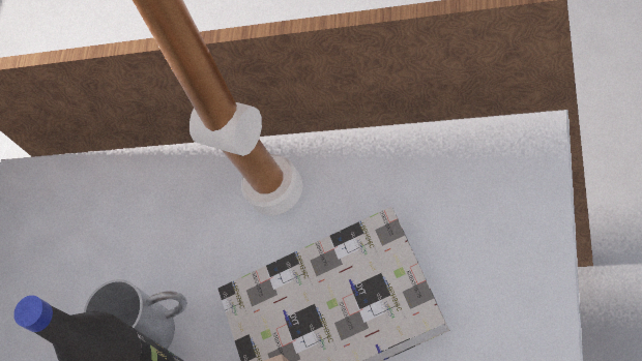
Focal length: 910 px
Is the book near [336, 303] more distant from the camera than 43 cm?

Yes.

What's the range from the camera to point [100, 300]?

Approx. 108.1 cm.

Could you figure out which of the bottle near [107, 353] and point [619, 16] is farther away?

Point [619, 16].

Distance of point [373, 276] from the lens?

Approx. 103.6 cm.

how far between point [380, 254] and the book near [336, 303]

Approx. 7.6 cm.

Give the depth of point [75, 40] relative to the camera.

Approx. 230.8 cm.

Kindly provide the distance between point [75, 40] and the bottle near [107, 353].

Approx. 156.7 cm.

Where along the depth axis is point [299, 333], counting from the camera?

Approx. 103.2 cm.

